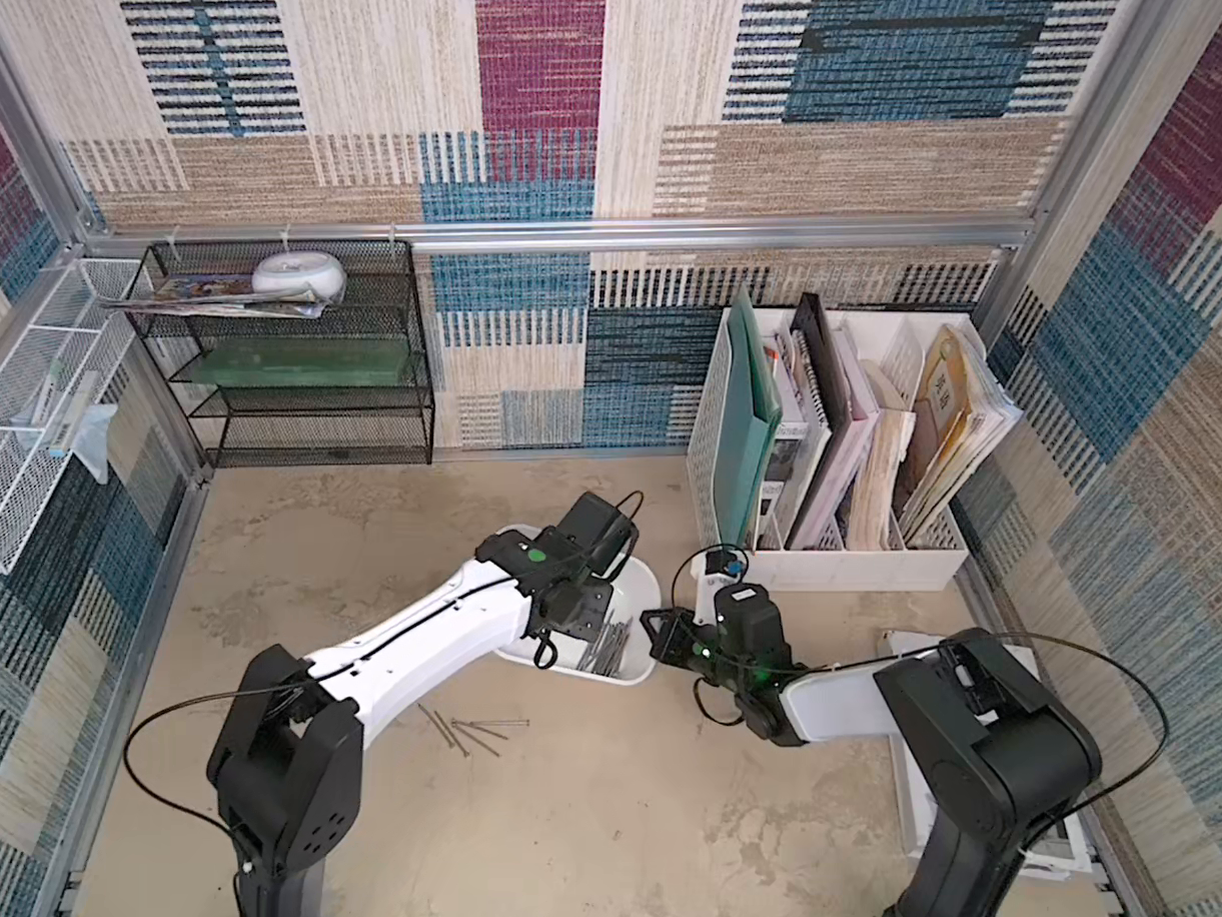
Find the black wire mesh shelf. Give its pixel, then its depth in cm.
(275, 353), 108.9 cm
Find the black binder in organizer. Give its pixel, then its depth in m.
(810, 324), 0.943 m
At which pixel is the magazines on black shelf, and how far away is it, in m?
(301, 287), 0.804 m
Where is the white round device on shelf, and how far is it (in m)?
(314, 273), 0.899 m
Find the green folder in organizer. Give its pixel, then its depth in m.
(748, 419), 0.835 m
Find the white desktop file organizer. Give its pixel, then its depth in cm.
(832, 451), 86.9 cm
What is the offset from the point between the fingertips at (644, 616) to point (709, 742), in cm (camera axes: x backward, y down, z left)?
5.6, 14.7, -7.1
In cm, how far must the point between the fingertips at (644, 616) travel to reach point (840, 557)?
27.0
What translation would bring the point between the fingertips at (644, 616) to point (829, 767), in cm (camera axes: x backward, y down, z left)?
7.3, 17.2, -21.1
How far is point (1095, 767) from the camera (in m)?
0.508
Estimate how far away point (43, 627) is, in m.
0.880
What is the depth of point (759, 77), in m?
0.830
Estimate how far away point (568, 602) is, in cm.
65.4
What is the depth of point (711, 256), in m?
1.012
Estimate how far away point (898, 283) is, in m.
1.049
